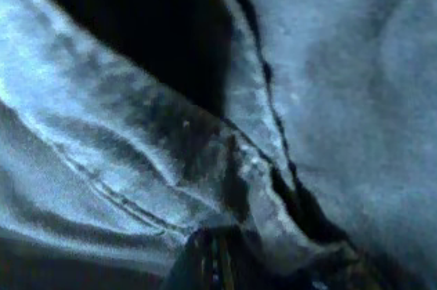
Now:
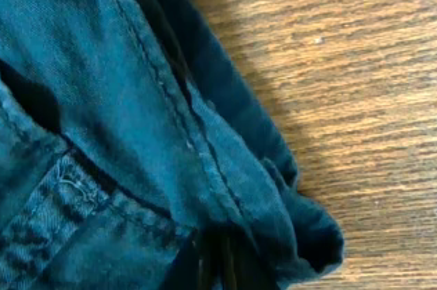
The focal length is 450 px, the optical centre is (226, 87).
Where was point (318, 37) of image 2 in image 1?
out of view
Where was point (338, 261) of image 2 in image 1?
out of view
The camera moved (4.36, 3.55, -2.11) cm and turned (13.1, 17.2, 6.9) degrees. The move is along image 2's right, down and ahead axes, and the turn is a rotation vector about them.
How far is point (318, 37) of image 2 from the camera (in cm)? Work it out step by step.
Same point in image 1: out of view, so can't triangulate
Estimated depth ~ 8.5 cm
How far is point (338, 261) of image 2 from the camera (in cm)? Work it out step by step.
Same point in image 1: out of view, so can't triangulate
Estimated depth ~ 9.2 cm
